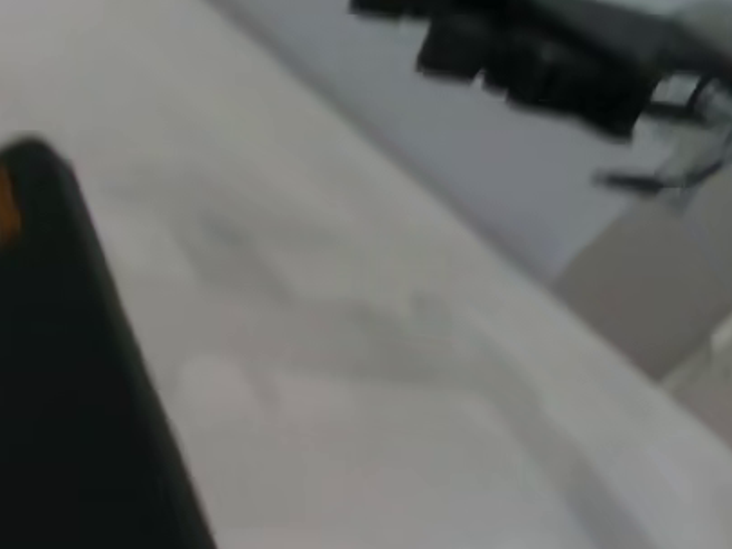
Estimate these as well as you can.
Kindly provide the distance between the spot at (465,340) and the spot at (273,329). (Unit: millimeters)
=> ~178 mm
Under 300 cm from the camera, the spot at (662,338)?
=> yes
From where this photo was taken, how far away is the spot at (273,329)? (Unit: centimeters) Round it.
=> Around 50 cm.
